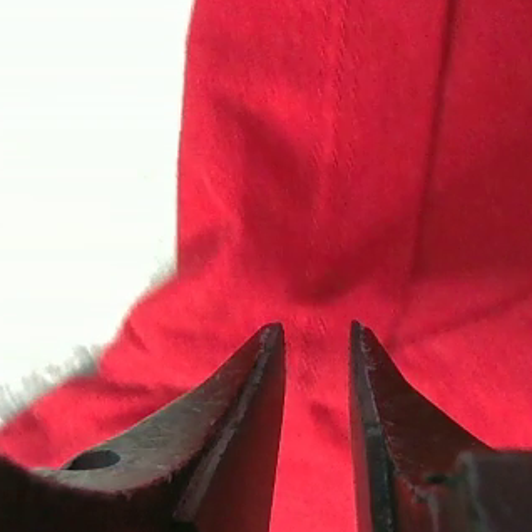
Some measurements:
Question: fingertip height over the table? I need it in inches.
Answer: 1.1 inches

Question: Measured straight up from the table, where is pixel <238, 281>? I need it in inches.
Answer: 0.7 inches

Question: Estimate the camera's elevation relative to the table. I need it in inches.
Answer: 5.5 inches

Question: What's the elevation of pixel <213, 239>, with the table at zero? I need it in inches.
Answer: 0.6 inches

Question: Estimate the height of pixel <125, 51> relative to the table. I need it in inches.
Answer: 0.0 inches

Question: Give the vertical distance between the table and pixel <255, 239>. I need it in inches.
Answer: 0.6 inches

